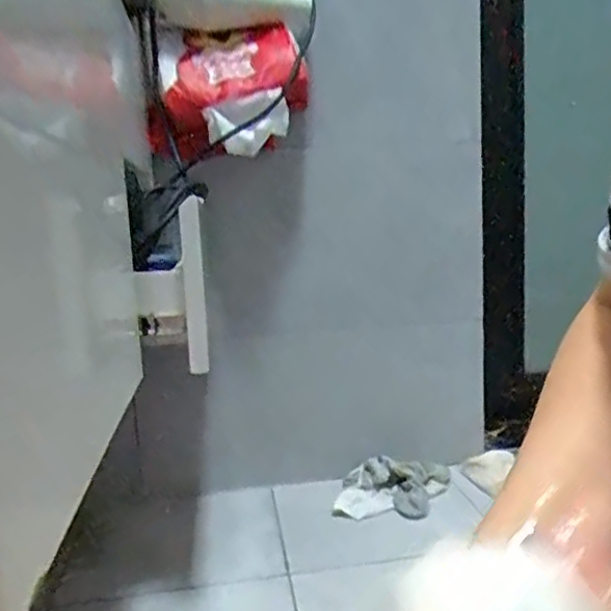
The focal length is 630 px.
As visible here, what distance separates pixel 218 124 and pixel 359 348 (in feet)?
1.69

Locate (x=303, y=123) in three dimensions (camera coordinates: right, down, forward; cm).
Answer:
(-0.2, -26.8, 91.9)

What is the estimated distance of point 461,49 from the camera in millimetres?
1147

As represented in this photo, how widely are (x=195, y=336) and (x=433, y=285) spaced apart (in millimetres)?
700

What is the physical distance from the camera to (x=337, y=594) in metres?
0.77

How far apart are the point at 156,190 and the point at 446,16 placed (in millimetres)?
641

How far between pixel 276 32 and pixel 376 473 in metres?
0.68

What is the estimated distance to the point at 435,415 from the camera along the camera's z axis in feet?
4.13

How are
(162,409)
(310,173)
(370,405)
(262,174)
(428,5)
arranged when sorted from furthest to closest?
(370,405) > (428,5) > (310,173) > (262,174) > (162,409)

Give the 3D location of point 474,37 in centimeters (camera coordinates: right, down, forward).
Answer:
(30.9, -49.0, 114.7)

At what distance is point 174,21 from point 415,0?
44.6cm

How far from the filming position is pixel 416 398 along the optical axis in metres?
1.25

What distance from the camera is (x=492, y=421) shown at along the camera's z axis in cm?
113.4

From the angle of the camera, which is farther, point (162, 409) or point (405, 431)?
point (405, 431)

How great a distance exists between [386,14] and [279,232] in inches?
16.00

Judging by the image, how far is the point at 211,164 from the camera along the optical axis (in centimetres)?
80.0

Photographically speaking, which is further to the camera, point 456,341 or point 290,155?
point 456,341

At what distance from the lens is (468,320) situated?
1.27m

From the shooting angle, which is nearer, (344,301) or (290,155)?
(290,155)

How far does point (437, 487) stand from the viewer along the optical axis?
3.218 ft

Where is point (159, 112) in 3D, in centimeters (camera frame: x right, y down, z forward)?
(-19.2, -25.4, 82.3)

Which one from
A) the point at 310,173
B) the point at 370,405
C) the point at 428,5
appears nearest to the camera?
the point at 310,173

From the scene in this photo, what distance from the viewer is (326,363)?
3.747ft
